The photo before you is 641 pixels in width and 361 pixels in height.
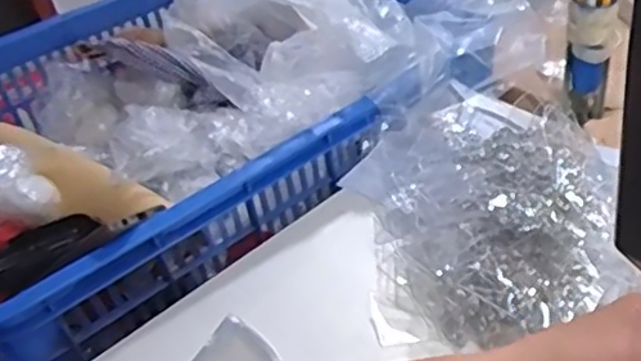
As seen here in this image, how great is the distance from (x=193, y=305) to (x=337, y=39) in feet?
0.938

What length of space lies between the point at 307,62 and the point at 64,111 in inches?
13.09

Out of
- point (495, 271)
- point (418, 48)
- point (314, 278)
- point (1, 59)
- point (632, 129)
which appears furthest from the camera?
point (1, 59)

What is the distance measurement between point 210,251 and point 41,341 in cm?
15.8

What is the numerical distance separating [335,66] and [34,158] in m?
0.314

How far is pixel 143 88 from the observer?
89.1cm

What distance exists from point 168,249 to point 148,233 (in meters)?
0.047

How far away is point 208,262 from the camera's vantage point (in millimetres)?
706

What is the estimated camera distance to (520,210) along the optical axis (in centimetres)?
51.2

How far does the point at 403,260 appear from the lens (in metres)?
0.626

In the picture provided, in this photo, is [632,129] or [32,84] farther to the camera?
[32,84]

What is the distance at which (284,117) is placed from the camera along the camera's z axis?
695 millimetres

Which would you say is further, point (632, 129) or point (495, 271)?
point (495, 271)

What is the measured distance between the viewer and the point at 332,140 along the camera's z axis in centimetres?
72.3

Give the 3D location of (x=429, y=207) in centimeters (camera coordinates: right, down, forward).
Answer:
(9.5, 2.3, 63.0)

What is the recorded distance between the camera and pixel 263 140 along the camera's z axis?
698mm

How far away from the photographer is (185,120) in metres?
0.755

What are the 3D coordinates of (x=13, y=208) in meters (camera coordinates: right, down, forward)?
(-0.275, 0.027, 0.717)

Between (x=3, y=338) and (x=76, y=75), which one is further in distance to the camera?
(x=76, y=75)

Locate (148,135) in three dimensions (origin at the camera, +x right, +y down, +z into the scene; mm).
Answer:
(-165, -43, 759)

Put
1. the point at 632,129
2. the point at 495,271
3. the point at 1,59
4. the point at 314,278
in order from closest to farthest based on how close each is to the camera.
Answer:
1. the point at 632,129
2. the point at 495,271
3. the point at 314,278
4. the point at 1,59

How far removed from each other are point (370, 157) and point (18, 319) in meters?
0.350

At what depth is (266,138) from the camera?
0.697 m
